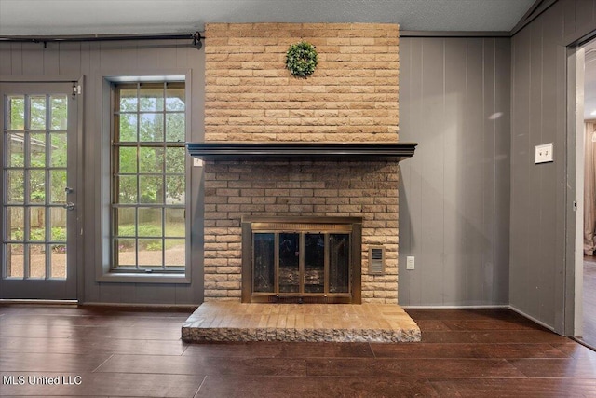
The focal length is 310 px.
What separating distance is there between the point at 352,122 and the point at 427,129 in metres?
0.72

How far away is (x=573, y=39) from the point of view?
2.17 metres

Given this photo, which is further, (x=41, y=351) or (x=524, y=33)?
(x=524, y=33)

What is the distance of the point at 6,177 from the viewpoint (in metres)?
2.96

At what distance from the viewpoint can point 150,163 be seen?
298cm

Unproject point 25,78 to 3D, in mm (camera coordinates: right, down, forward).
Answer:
(-2562, -1130, 2883)

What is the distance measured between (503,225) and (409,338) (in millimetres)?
1468

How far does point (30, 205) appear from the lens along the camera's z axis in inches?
116

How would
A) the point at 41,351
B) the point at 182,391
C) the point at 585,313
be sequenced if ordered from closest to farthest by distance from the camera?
the point at 182,391 → the point at 41,351 → the point at 585,313

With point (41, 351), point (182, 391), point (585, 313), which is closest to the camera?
point (182, 391)

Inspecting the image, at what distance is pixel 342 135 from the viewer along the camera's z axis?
270 centimetres

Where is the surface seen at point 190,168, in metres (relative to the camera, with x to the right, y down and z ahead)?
(-0.99, -0.28, 2.82)

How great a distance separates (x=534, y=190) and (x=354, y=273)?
1621 millimetres

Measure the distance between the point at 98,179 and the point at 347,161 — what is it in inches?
91.4

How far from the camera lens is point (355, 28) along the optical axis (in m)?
2.69

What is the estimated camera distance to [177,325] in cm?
241

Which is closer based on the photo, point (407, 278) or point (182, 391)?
point (182, 391)

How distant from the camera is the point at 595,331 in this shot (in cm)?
231

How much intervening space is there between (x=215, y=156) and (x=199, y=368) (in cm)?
149

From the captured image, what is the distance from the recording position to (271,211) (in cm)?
273

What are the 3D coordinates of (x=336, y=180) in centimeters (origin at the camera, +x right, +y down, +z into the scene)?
(34, -16, 271)

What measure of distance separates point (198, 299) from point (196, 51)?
2.27m

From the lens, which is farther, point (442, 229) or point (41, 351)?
point (442, 229)
